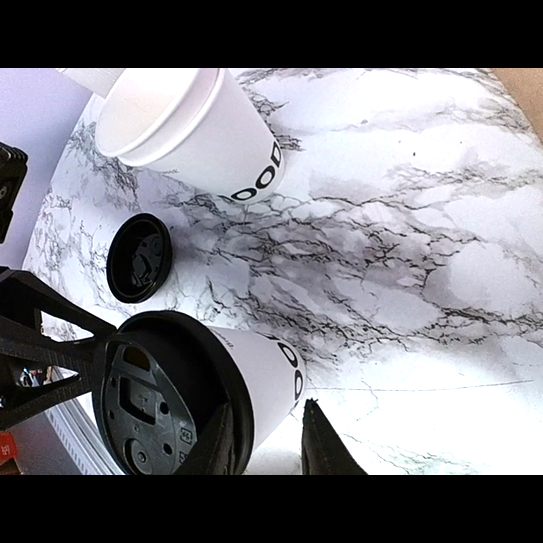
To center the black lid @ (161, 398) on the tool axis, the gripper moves 0.039m to the left and 0.003m up.
